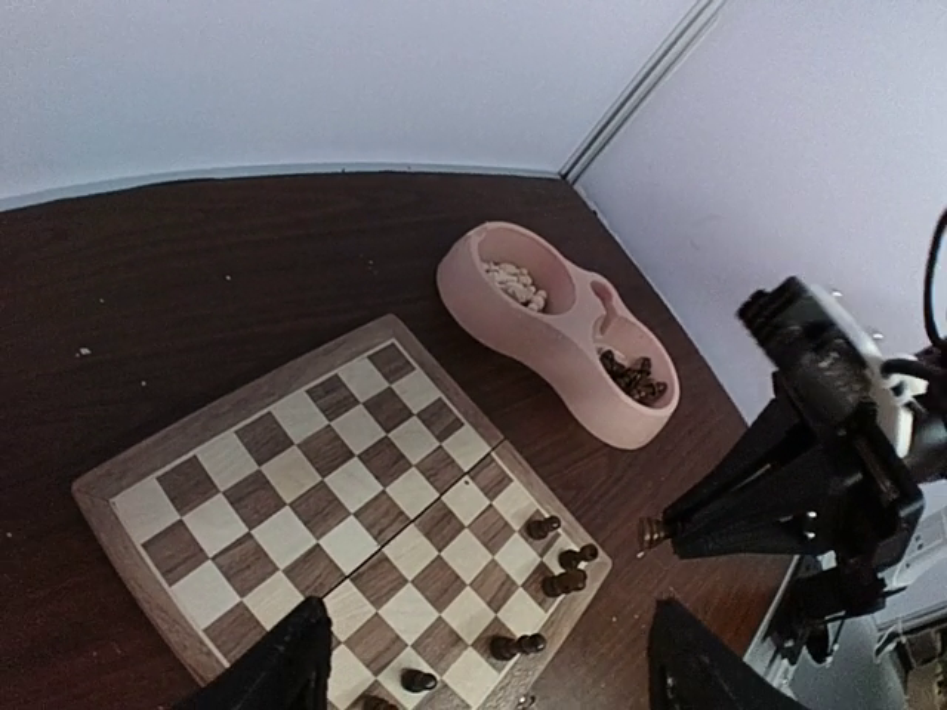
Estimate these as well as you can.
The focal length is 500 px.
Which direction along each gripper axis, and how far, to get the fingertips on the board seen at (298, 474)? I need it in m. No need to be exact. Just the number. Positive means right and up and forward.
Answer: (-0.13, -0.10, 0.18)
